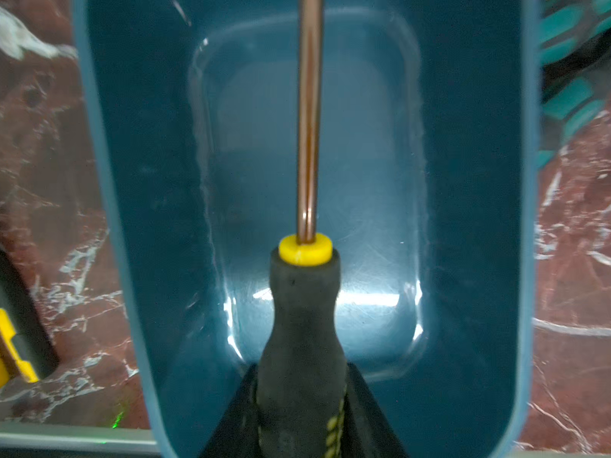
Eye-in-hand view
Checking: how far is the storage box near [482, 198] from my camera right now (mm)? 119
Checking: how far is the spot at [583, 123] from my camera right now (mm)? 136
Checking: how far is the spot at [94, 23] from my camera right now (mm)? 93
